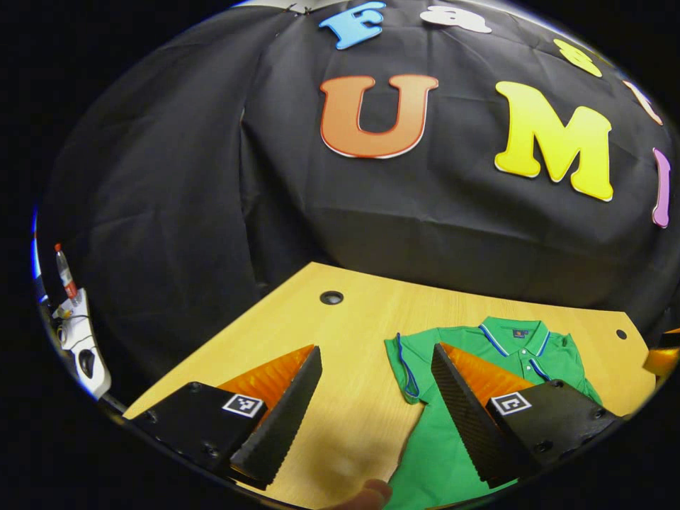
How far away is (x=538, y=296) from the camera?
413mm

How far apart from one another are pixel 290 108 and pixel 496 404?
2.409 ft

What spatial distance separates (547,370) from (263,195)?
2.752ft

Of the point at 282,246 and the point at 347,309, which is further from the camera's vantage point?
the point at 282,246

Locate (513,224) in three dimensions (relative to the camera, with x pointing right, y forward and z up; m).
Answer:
(0.377, 0.386, 0.082)

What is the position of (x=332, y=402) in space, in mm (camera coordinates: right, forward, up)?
(-20, 237, -216)

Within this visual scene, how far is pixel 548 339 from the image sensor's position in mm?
281

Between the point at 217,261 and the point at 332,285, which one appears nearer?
the point at 332,285

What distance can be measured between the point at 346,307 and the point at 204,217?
19.35 inches

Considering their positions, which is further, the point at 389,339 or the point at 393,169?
the point at 393,169

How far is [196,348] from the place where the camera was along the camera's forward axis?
2.013 ft

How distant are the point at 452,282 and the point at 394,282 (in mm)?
150

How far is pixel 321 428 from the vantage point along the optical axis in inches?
7.73

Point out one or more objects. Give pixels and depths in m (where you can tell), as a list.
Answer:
- small bottle [64, 272]
- wooden table [353, 319]: 0.420 m
- green polo shirt [505, 353]: 0.282 m

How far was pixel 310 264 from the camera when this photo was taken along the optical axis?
638mm

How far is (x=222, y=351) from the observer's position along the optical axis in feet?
1.02

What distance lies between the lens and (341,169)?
52.7cm

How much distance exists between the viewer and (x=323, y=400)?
241 mm
